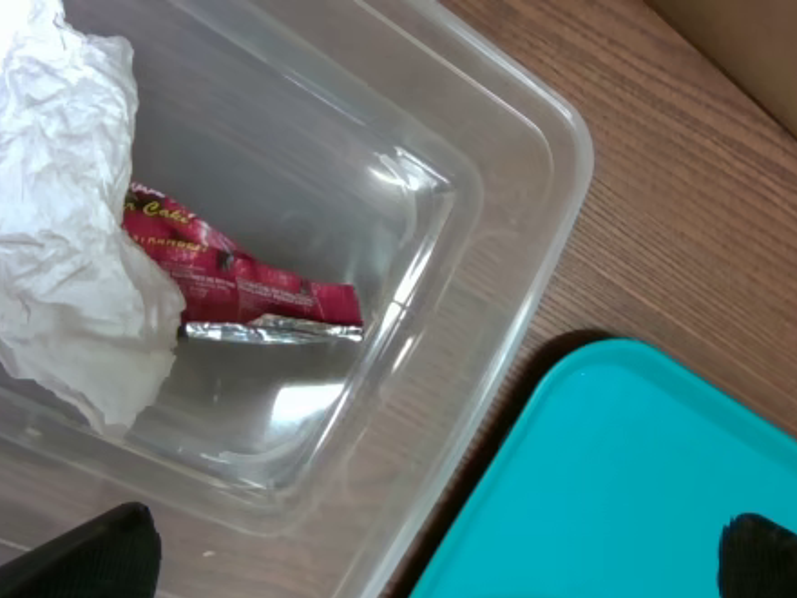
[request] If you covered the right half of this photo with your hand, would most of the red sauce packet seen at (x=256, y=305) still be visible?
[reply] yes
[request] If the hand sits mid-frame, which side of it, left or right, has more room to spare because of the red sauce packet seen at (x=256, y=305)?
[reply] right
